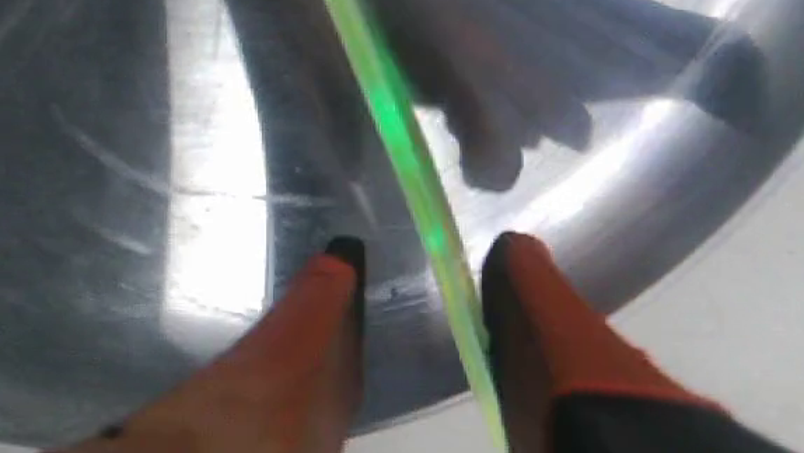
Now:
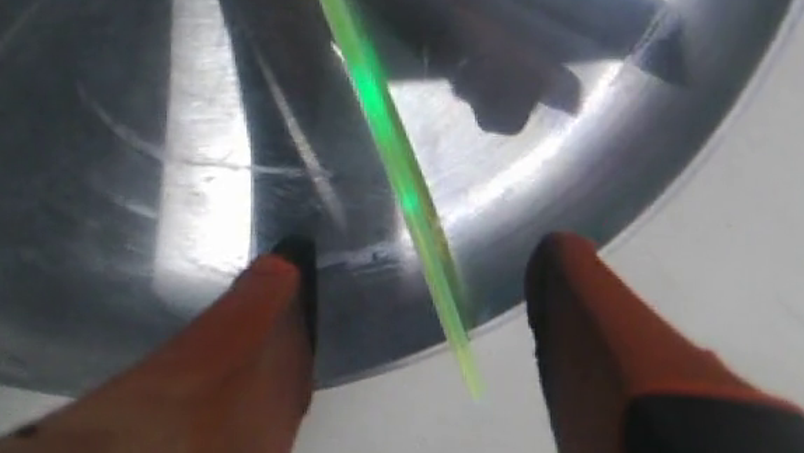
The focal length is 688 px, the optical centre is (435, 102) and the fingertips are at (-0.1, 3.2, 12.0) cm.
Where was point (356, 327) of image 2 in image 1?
[374, 370]
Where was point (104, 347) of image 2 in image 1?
[97, 397]
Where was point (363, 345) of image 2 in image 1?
[381, 391]
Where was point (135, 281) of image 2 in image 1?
[130, 323]
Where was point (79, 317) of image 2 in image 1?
[68, 365]
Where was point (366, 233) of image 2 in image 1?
[385, 267]
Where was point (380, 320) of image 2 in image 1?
[401, 362]
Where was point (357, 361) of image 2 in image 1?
[375, 409]
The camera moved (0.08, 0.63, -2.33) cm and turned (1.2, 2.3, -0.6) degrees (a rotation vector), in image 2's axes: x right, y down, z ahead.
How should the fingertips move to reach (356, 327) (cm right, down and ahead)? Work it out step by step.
Match in image 1: (374, 370)
Lens distortion: small
With the camera's turn undone = (374, 370) rotated by (-1.2, -2.3, 0.6) degrees = (342, 387)
Shift in y = 387 − 327 = 60 px
Pixels from centre = 387 − 102 = 285 px
Depth = (focal length × move down − pixels from centre × move ahead) ÷ shift = (688 × 0.63 − 285 × (-2.33)) ÷ 60 = (433.44 − (-664.05)) ÷ 60 = 1097.49 ÷ 60 = 18.3 cm
Right of the camera = (x − centre x) × depth ÷ focal length = (356 − 435) × 18.3 ÷ 688 = -2.1 cm
Down from the camera = (y − centre y) × depth ÷ focal length = (327 − 102) × 18.3 ÷ 688 = 6.0 cm
Offset = (right, down, depth) − fingertips = (-2.1, 6.0, 18.3) − (-0.1, 3.2, 12.0) = (-2.0, 2.8, 6.3) cm
If I closed now, would that point be between the fingertips? no
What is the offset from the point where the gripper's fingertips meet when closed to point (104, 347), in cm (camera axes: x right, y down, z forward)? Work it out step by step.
Match in image 1: (97, 397)
Lens distortion: small
With the camera's turn undone = (97, 397) rotated by (-1.2, -2.3, 0.6) degrees = (55, 417)
Shift in y = 417 − 347 = 70 px
Pixels from centre = 417 − 102 = 315 px
Depth = (focal length × move down − pixels from centre × move ahead) ÷ shift = (688 × 0.63 − 315 × (-2.33)) ÷ 70 = (433.44 − (-733.95)) ÷ 70 = 1167.39 ÷ 70 = 16.7 cm
Right of the camera ≈ -7.9 cm
Down from the camera ≈ 5.8 cm
Offset = (right, down, depth) − fingertips = (-7.9, 5.8, 16.7) − (-0.1, 3.2, 12.0) = (-7.8, 2.6, 4.7) cm
If I closed now, would that point be between the fingertips? no
